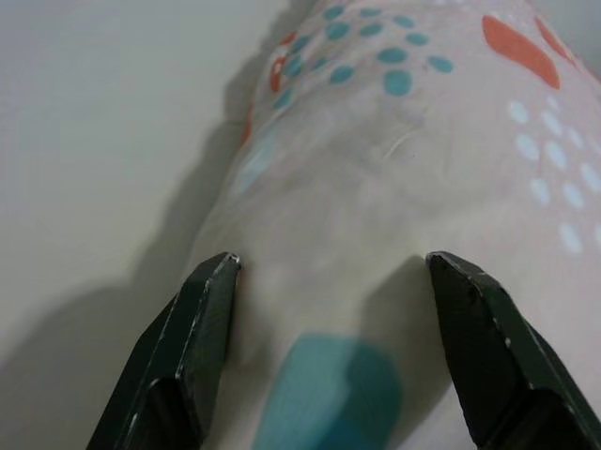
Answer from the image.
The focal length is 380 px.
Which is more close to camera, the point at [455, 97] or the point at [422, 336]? The point at [422, 336]
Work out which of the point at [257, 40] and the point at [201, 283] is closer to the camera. The point at [201, 283]
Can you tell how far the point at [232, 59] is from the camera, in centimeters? 29.2 cm
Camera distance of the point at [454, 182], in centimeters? 13.4 cm
